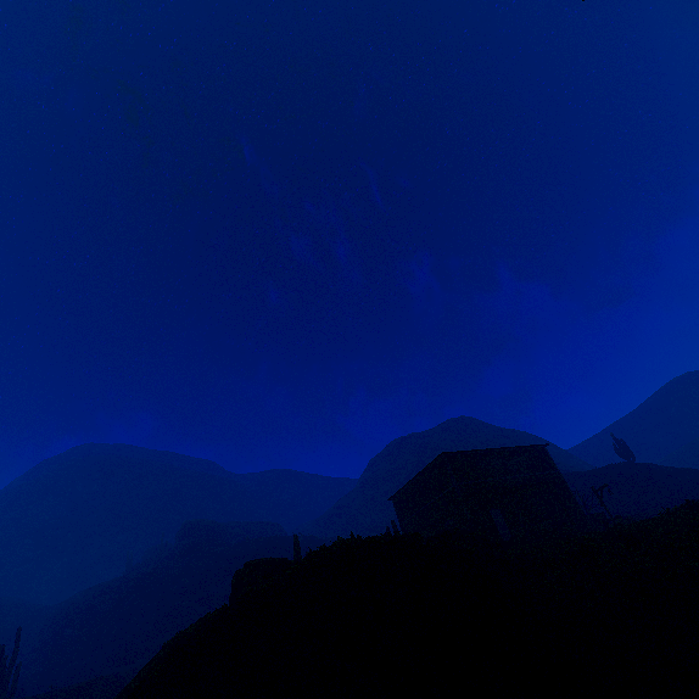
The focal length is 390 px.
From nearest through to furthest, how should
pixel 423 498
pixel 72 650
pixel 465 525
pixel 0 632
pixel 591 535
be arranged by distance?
pixel 591 535 → pixel 465 525 → pixel 423 498 → pixel 72 650 → pixel 0 632

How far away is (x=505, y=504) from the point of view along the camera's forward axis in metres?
25.9

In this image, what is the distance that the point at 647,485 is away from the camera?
41.0 metres

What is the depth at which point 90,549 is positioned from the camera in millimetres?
72683

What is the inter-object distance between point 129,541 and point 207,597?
41.7m

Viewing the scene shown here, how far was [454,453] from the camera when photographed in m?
27.1

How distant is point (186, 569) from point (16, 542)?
2057 inches

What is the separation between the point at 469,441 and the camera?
225 ft

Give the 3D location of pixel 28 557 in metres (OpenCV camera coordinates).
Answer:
(-59.10, 38.04, 71.40)

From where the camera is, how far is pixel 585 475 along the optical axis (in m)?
44.1

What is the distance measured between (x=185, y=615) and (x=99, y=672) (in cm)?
818

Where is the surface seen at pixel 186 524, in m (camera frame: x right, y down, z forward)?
(-24.24, 25.90, 58.02)

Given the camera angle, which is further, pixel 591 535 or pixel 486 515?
pixel 486 515

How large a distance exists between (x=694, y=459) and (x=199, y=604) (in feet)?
258

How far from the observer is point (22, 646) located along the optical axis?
4760cm

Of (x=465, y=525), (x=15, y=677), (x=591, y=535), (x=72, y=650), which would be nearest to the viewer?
(x=591, y=535)

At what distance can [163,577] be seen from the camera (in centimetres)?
4698

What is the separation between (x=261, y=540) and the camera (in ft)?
170

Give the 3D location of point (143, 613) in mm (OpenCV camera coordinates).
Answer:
(-22743, 28938, 42855)

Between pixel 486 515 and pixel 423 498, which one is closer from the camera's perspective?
pixel 486 515

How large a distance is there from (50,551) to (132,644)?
4863cm

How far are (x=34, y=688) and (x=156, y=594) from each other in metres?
12.2

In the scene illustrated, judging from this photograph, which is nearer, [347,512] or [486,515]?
[486,515]
